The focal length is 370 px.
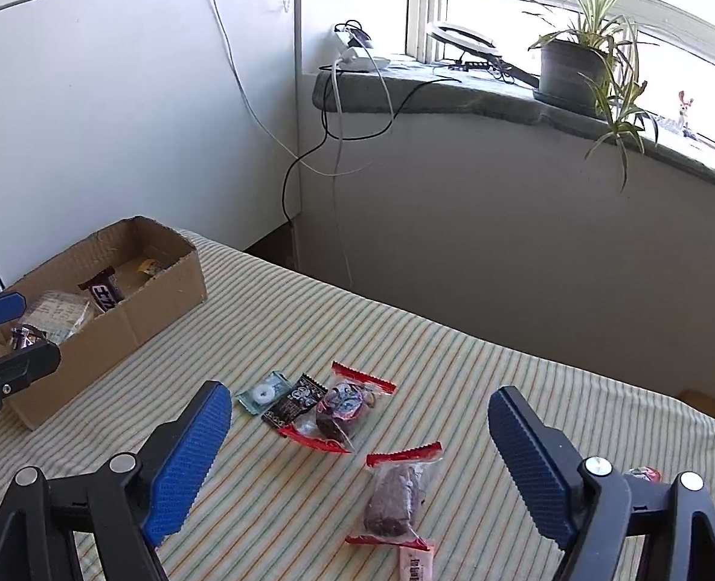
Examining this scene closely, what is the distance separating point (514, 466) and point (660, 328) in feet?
2.221

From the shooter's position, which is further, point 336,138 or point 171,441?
point 336,138

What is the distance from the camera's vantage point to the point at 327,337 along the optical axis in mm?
349

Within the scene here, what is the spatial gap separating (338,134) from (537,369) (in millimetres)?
535

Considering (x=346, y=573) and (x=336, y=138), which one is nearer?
(x=346, y=573)

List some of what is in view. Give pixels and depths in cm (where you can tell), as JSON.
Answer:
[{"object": "potted plant", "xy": [572, 64], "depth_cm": 42.6}, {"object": "teal mint", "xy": [264, 394], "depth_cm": 29.1}, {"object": "pink packet", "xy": [415, 569], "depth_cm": 18.0}, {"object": "window sill", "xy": [476, 89]}, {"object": "black packet", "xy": [298, 400], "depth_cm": 27.9}]

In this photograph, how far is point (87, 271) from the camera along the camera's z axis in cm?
38.6

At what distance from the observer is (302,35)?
1.984ft

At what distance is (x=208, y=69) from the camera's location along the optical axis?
47.4 centimetres

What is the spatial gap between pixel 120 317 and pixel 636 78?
27.36 inches

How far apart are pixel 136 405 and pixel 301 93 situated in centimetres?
64.0

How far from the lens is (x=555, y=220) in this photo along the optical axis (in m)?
0.542

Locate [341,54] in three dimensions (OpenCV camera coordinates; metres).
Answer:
(-0.030, -0.447, 0.603)

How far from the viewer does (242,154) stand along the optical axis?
0.617m

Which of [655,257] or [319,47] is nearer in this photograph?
[655,257]

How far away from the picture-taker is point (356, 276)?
31.28 inches

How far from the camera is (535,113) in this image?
48.0 cm

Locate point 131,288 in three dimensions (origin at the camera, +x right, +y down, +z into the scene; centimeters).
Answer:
(-27.2, -0.2, 38.9)
